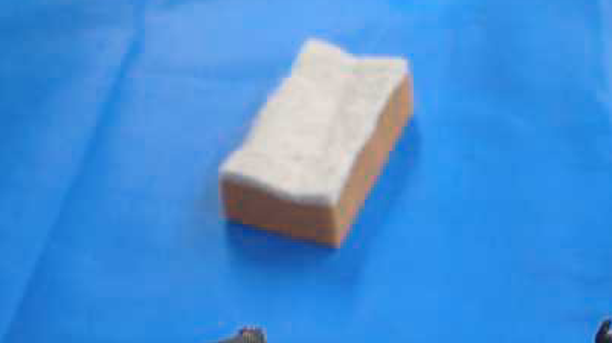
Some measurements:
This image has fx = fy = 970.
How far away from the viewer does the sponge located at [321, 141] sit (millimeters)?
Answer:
Depth: 441 millimeters.
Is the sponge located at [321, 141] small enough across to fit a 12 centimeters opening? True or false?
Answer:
true
